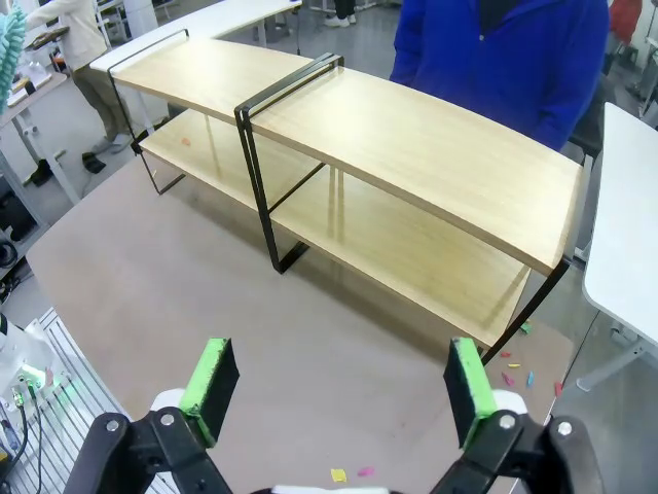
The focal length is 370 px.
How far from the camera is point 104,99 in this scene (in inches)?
68.67

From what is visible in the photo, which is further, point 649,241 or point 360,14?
point 360,14

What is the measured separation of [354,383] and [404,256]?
0.742 feet

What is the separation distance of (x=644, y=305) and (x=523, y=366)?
391 mm

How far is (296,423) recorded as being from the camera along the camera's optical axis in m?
0.550

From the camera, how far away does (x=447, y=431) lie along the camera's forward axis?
53.0cm

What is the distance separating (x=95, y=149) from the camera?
218.0 centimetres

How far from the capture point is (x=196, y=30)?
4.997 feet

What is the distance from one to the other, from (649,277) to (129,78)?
1.242 metres

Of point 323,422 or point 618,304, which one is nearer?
point 323,422

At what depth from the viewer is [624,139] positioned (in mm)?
1026

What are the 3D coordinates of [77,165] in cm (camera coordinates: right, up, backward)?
(-173.6, 61.5, -209.8)

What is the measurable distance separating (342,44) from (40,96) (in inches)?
100.14

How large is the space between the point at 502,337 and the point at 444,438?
22.4cm

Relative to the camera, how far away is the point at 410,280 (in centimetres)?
51.4

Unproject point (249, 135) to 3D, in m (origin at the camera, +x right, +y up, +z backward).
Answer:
(-0.104, 0.155, -0.460)

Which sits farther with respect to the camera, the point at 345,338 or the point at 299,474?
the point at 345,338

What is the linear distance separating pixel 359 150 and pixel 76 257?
0.749 metres

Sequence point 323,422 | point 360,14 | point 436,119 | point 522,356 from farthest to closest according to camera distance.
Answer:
point 360,14 > point 522,356 > point 323,422 > point 436,119

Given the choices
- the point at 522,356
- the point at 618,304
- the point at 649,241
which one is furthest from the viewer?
the point at 649,241

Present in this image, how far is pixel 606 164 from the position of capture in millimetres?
924

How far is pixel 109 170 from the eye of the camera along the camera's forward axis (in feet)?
6.661

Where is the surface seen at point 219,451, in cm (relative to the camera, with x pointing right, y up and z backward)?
(-17.6, -31.6, -52.1)
